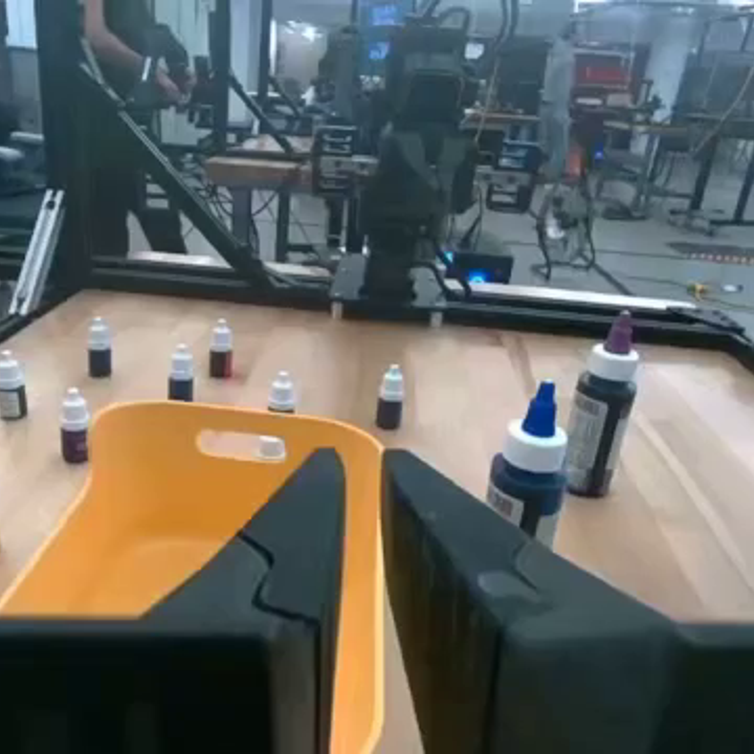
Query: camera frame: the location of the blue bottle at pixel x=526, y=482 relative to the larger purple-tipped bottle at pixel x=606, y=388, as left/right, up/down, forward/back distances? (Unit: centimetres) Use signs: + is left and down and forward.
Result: (+8.3, +4.1, -10.4)
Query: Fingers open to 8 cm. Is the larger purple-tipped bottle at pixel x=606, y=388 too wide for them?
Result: no
